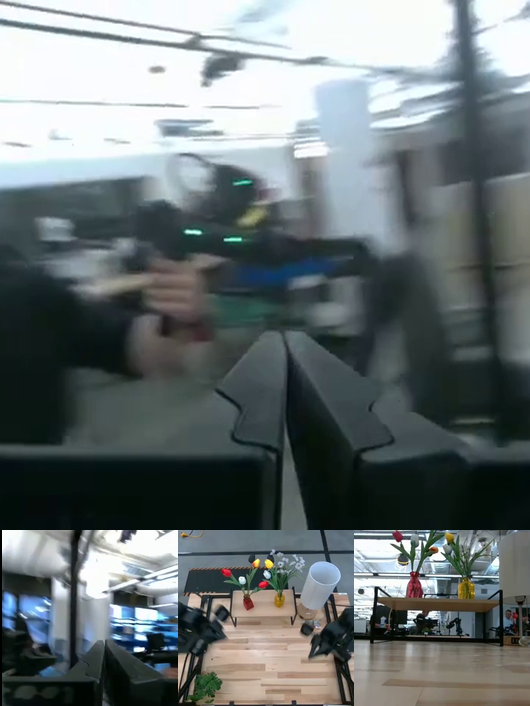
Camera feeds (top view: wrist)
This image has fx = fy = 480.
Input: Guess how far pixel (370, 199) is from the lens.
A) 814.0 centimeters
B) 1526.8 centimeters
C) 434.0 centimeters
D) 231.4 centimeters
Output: C) 434.0 centimeters
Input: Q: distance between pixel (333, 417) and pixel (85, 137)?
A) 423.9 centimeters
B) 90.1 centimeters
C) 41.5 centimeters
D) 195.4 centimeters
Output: A) 423.9 centimeters
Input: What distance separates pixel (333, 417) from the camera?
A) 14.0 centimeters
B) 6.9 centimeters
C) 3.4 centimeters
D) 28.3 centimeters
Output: B) 6.9 centimeters
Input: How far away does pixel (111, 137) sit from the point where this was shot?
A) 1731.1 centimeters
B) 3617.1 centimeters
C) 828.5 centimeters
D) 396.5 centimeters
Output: D) 396.5 centimeters
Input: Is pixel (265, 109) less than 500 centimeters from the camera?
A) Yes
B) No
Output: A) Yes
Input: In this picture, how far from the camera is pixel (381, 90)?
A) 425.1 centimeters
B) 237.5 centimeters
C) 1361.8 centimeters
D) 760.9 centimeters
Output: A) 425.1 centimeters
